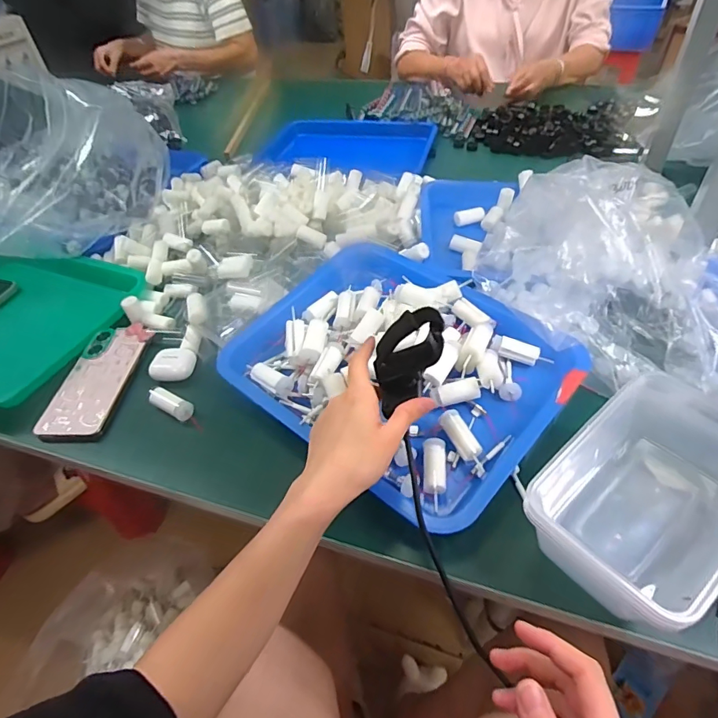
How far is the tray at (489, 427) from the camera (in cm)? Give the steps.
Edges: (299, 284), (525, 456)
Physical size across the line of sight ≈ 30.5 cm
Apparent size = √((525 − 299)² + (456 − 284)²) = 284 px
Focal length ≈ 460 px
Distance = focal length × physical size ÷ apparent size = 460 × 30.5 ÷ 284 = 49.4 cm
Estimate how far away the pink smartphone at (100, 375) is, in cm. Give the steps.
Edges: (138, 323), (61, 442)
Physical size across the line of sight ≈ 16.5 cm
Apparent size = √((138 − 61)² + (442 − 323)²) = 142 px
Distance = focal length × physical size ÷ apparent size = 460 × 16.5 ÷ 142 = 53.5 cm
